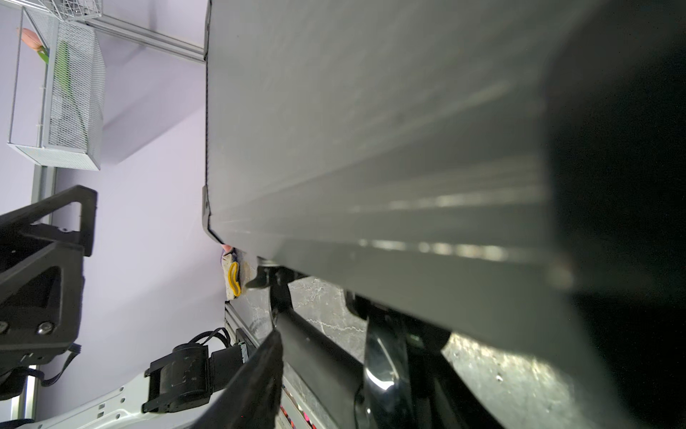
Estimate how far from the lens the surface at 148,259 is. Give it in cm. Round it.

65 cm

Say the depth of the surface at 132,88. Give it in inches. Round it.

26 in

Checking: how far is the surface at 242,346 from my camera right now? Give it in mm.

461 mm

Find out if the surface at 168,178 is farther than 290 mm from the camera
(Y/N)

Y

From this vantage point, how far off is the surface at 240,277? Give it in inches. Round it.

22 in

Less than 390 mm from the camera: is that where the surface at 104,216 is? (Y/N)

N

